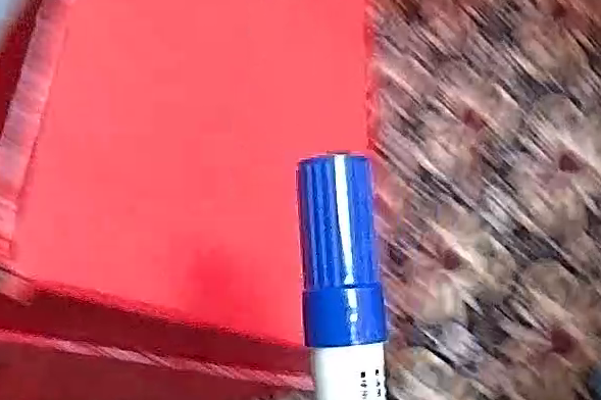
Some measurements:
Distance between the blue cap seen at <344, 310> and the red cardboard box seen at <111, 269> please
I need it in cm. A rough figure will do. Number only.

11

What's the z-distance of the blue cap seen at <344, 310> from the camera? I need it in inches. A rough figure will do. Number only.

5

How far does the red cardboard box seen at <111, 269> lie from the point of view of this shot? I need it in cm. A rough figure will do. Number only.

21

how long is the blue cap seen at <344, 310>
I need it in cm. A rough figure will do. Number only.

3

